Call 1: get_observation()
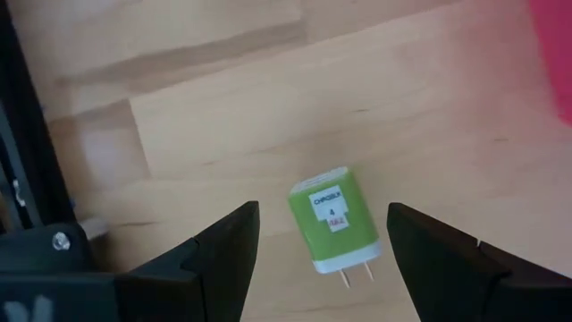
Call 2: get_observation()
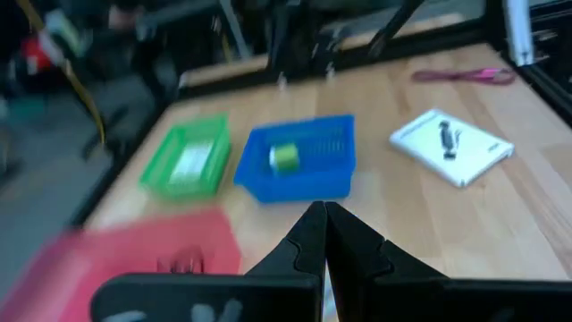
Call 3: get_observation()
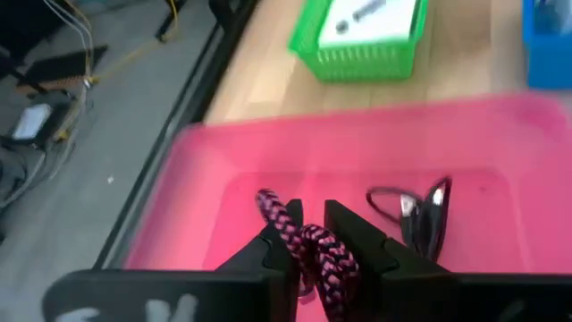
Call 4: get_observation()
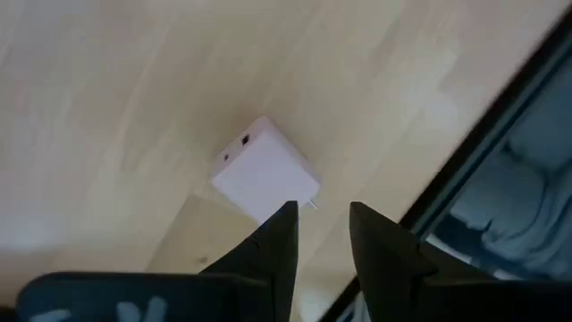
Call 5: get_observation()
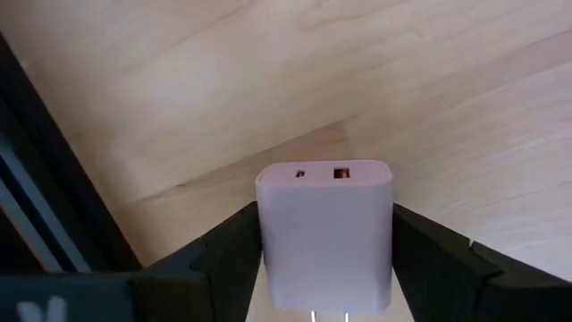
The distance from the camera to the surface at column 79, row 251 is 4.5 inches.
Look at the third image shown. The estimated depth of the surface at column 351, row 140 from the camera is 8.4 inches.
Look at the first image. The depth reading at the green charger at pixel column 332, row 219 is 4.8 inches.
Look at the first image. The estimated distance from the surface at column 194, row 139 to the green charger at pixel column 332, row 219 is 3.5 inches.
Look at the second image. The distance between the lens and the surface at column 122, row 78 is 145.4 inches.
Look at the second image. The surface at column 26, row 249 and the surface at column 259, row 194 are 95.4 inches apart.
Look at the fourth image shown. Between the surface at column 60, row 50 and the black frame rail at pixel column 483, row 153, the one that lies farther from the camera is the black frame rail at pixel column 483, row 153.
